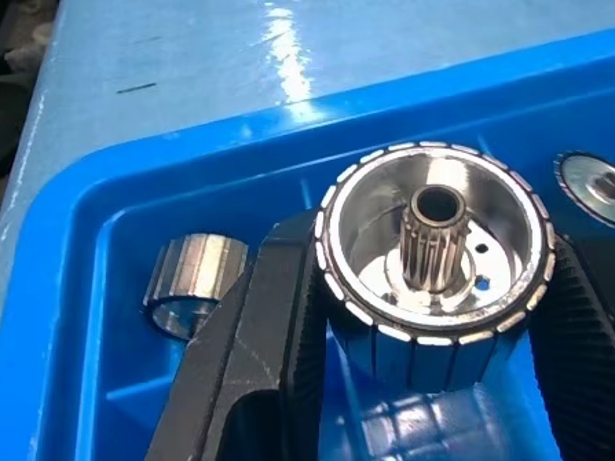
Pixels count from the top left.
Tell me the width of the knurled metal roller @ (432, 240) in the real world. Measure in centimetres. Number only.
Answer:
3.4
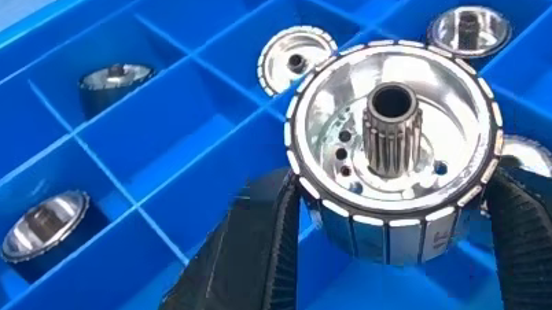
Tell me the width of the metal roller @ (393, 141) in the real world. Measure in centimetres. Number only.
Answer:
3.9
